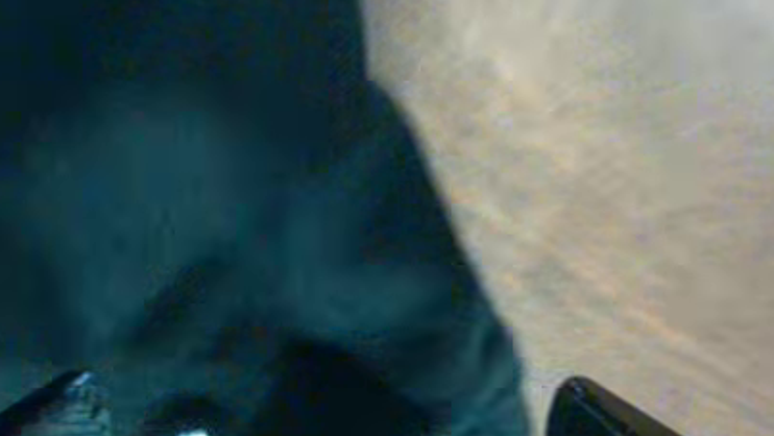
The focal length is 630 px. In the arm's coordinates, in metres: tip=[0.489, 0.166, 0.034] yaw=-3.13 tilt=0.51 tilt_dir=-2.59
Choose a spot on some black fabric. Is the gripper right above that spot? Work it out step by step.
Black fabric: at (66, 152)
Going straight down, the gripper lands at: (242, 318)
Offset right in the picture ~ -0.032 m
Offset up in the picture ~ 0.036 m
Picture right, in the arm's axes = (cos(yaw), sin(yaw)) = (cos(-3.13), sin(-3.13)) = (-1.000, -0.012)
Picture up, in the arm's axes = (-sin(yaw), cos(yaw)) = (0.012, -1.000)
Move = offset right * picture right + offset up * picture up = -0.032 * (-1.000, -0.012) + 0.036 * (0.012, -1.000) = (0.032, -0.036) m
Goal = tip + move = (0.489, 0.166) + (0.032, -0.036) = (0.521, 0.130) m
Length of the move = sqrt(0.032**2 + (-0.036)**2) = 0.048 m
Lined up (within 0.02 m)? 0.048 >= 0.02, so no
